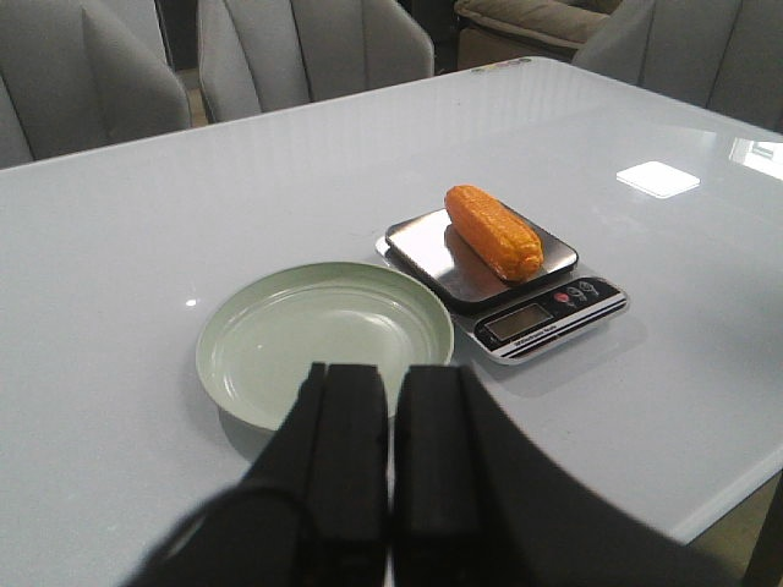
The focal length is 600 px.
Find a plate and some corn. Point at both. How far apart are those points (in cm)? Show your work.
Plate: pixel (322, 312), depth ≈ 52.3 cm
Corn: pixel (496, 232), depth ≈ 50.2 cm
Offset in the image plane ≈ 16.3 cm
Depth offset = 52.3 - 50.2 = 2.1 cm
Straight-line distance = sqrt(offset in the image plane^2 + depth offset^2) = sqrt(16.3^2 + 2.1^2) = 16.4 cm
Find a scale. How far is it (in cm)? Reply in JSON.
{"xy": [518, 321], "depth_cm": 48.5}
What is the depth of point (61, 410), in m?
0.45
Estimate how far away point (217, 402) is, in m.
0.41
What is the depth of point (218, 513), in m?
0.07
